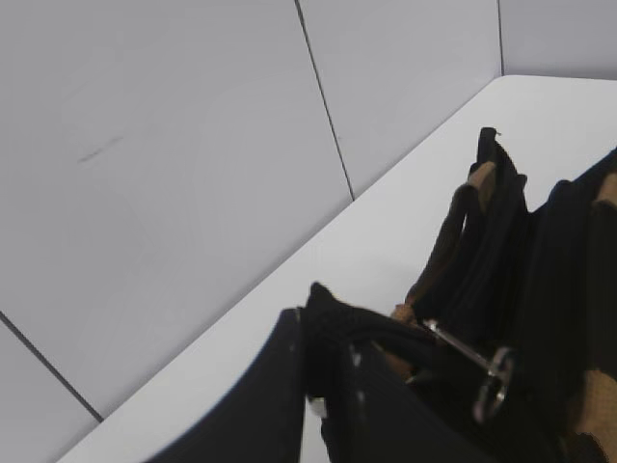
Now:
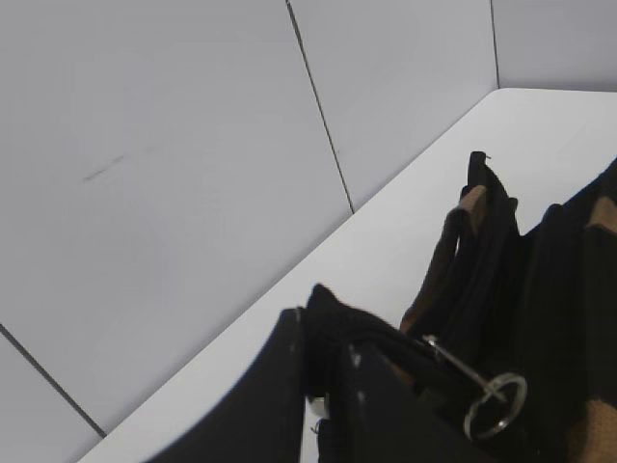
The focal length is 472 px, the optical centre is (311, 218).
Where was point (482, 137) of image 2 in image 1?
[487, 120]
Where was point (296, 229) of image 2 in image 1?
[296, 214]
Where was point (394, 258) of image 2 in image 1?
[396, 245]
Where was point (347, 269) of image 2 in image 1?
[348, 255]
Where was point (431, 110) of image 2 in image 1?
[434, 96]
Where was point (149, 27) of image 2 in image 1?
out of view
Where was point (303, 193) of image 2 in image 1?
[304, 178]
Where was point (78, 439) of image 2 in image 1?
[74, 424]
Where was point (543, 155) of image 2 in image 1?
[547, 142]
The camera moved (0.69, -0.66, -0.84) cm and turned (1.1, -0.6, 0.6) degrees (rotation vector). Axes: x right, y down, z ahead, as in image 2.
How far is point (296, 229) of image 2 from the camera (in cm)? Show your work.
Match in image 1: (296, 214)
Lens distortion: small
Without the rotation = (296, 214) rotated by (-1.1, 0.6, -0.6) degrees = (301, 223)
Disparity in y = 223 - 229 = -6 px, too small to triangulate
Depth ≈ 56.2 cm
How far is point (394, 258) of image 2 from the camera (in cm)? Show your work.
Match in image 1: (396, 245)
Lens distortion: small
Without the rotation = (396, 245) rotated by (-1.1, 0.6, -0.6) degrees = (402, 253)
Disparity in x = 402 - 394 = 8 px, too small to triangulate
Depth ≈ 51.6 cm
